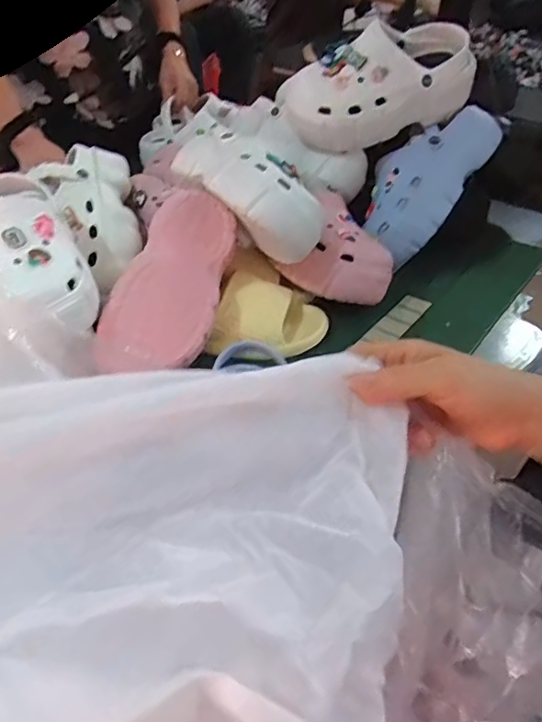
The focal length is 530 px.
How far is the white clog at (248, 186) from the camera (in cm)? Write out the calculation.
Edges: (194, 137), (314, 248)
Actual size ≈ 20.4 cm
Apparent size = √((314 − 194)² + (248 − 137)²) = 163 px
Depth = focal length × actual size / apparent size = 530 × 20.4 / 163 = 66.3 cm
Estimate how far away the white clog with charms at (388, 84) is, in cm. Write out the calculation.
Edges: (275, 102), (469, 34)
Actual size ≈ 27.2 cm
Apparent size = √((469 − 275)² + (102 − 34)²) = 206 px
Depth = focal length × actual size / apparent size = 530 × 27.2 / 206 = 70.0 cm
